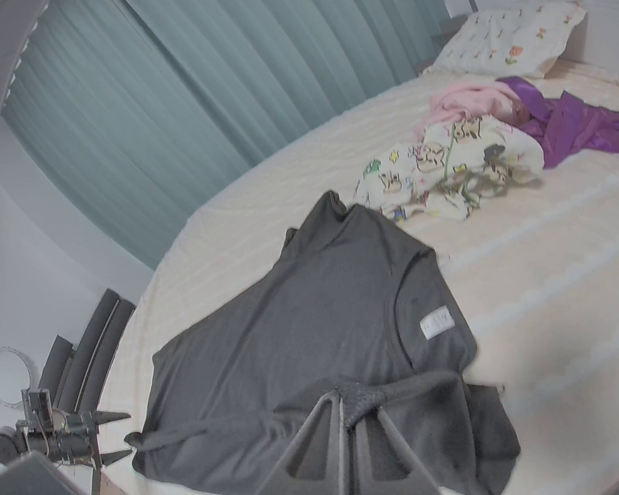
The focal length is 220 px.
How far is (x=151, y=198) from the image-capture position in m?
1.83

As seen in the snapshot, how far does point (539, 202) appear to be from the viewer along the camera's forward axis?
0.19 metres

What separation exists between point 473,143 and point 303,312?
0.31m

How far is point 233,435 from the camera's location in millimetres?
215

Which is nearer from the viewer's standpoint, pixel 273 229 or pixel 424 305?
pixel 424 305

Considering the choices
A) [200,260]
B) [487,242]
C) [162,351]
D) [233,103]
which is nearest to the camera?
[487,242]

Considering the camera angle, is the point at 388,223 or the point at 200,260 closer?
the point at 388,223

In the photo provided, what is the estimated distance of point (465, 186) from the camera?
9.49 inches

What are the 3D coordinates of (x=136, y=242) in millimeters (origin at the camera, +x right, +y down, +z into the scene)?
(-1866, -97, 2151)

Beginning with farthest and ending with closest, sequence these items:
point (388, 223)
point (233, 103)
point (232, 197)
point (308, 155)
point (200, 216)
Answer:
point (233, 103) > point (200, 216) > point (232, 197) > point (308, 155) > point (388, 223)

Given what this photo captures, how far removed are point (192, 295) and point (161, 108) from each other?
158.5cm

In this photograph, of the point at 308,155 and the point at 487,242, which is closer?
the point at 487,242

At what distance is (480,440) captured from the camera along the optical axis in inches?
3.56

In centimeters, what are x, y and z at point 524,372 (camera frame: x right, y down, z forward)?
(16.6, 9.4, 11.0)

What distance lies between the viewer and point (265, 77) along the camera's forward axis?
4.162 ft

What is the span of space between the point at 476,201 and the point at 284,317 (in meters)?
0.30

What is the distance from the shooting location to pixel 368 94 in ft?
4.28

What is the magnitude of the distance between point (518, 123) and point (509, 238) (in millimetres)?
214

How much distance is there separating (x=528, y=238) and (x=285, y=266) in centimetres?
34.4

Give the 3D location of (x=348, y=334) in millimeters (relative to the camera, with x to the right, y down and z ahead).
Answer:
(42, 95, 233)

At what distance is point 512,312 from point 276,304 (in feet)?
0.99

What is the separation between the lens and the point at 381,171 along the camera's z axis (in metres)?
0.35

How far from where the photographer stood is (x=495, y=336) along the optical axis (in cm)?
14.4
